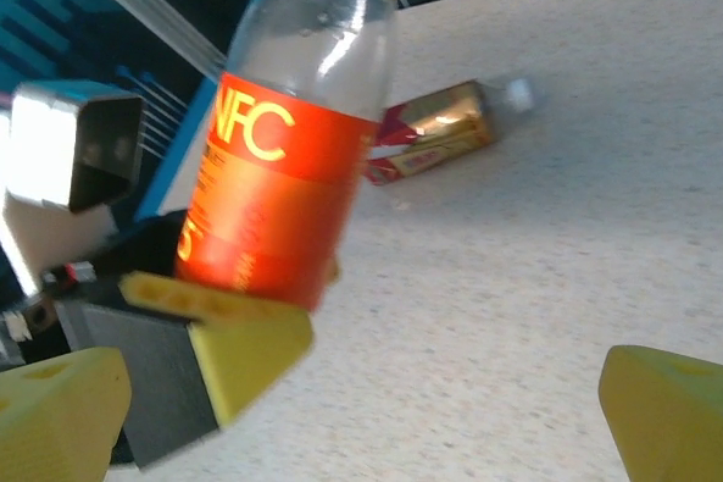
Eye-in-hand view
In gripper-forward terms, how far away is the orange-red label seen at x=284, y=158 from the tips? (Unit: centimetres)
Answer:
7.2 cm along the approach axis.
Work out how far left or right the bottle seen at x=306, y=82 is from the claw. (Unit: centimetres)
Answer:
Roughly 1.7 cm to the left.
Say whether the orange-red label seen at x=284, y=158 is left of the gripper.
Answer:
Yes.
Gripper-frame vertical error to the orange-red label seen at x=284, y=158? (Unit: centimetres)
Answer:
Roughly 1.6 cm up.
Is the bottle seen at x=306, y=82 beyond where the jaws end up after a 20 cm advance along their pointing direction?
Answer:
No.
